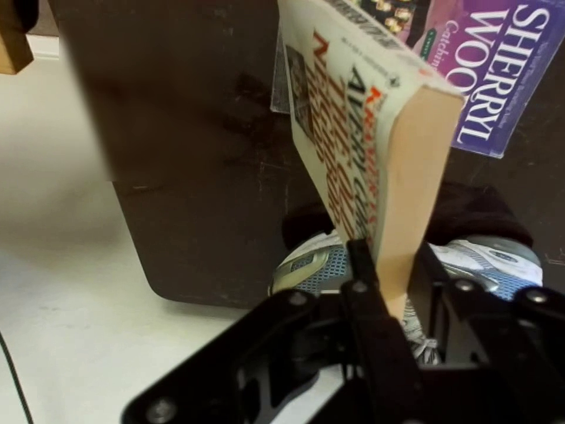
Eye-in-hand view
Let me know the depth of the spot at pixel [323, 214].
About 0.425 m.
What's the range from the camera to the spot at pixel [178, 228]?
About 0.461 m.
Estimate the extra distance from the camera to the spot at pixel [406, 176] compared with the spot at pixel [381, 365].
About 0.038 m.
